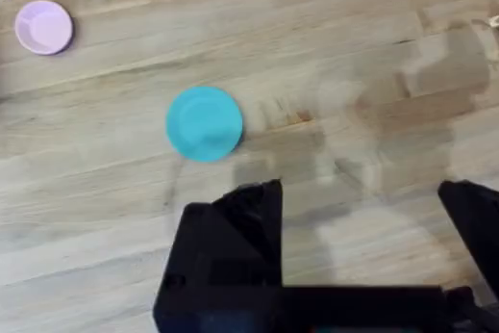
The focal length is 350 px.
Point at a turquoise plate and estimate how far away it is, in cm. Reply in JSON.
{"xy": [205, 123], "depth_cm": 53.8}
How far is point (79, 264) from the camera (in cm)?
53.1
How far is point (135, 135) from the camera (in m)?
0.54
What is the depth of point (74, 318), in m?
0.53
